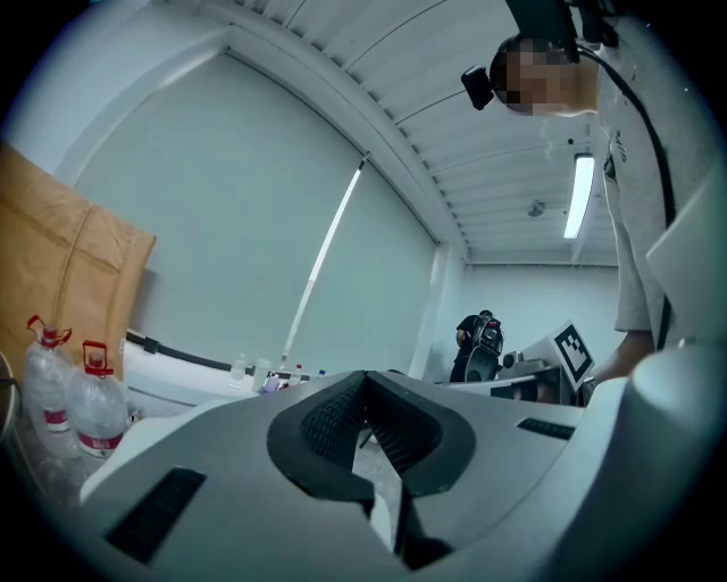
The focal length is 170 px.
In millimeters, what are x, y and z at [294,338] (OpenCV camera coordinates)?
(-520, 365, 1197)

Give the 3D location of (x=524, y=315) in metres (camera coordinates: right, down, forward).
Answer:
(2.919, 0.482, 2.451)

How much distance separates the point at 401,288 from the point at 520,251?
108.24 inches

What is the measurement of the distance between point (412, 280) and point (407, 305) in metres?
0.36

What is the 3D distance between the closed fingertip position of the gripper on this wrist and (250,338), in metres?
1.19

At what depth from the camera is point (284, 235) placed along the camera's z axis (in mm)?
1123

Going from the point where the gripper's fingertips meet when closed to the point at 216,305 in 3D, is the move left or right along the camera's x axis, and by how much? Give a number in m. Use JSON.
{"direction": "left", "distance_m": 0.894}

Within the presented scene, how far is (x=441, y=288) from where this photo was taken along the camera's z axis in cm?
256.5

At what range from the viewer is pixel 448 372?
2958mm

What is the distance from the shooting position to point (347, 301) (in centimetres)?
152.9

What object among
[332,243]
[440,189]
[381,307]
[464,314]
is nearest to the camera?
[332,243]

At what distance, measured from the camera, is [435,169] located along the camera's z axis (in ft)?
6.18

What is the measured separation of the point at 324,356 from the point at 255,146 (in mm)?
1727

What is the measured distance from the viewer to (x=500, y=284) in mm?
2894

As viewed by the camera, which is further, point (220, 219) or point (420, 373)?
point (420, 373)

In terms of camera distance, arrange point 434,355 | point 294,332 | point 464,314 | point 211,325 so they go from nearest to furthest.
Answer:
1. point 211,325
2. point 294,332
3. point 434,355
4. point 464,314

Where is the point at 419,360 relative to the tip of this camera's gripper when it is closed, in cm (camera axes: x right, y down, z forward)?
(80.2, 100.4, 223.9)

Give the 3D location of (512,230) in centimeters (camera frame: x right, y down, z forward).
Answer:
(250.2, -99.8, 228.0)

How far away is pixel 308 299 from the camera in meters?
1.27

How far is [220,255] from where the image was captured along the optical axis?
2.772 ft

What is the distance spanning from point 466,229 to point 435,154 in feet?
5.08

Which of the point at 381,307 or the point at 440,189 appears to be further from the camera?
the point at 440,189

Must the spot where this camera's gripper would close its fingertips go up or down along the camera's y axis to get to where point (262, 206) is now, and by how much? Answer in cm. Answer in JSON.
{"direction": "up", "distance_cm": 61.6}

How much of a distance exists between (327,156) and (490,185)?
2049 millimetres

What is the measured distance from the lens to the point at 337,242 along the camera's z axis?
4.724 feet

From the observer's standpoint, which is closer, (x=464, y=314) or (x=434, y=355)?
(x=434, y=355)

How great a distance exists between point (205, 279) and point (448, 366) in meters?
3.67
